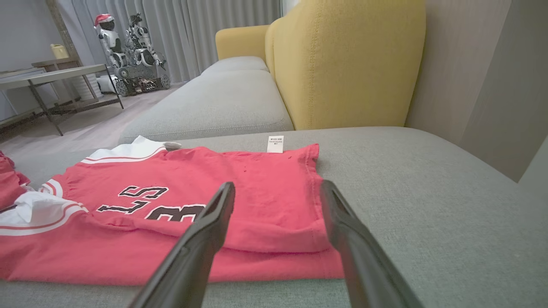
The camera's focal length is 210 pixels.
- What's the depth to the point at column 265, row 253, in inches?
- About 7.8 in
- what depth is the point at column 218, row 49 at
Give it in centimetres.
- About 266.7 cm
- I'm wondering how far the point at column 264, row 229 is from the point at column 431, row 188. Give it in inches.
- About 9.3 in
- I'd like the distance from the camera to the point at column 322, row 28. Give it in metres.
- About 0.479 m
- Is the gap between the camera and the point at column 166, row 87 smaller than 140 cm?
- No
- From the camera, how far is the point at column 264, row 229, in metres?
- About 0.195 m
